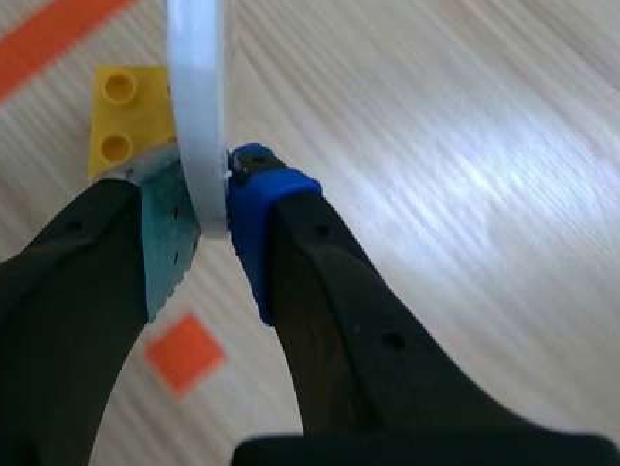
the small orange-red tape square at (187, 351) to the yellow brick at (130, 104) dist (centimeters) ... 8.7
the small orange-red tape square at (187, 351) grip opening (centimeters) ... 2.0
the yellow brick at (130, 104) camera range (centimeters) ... 14.7
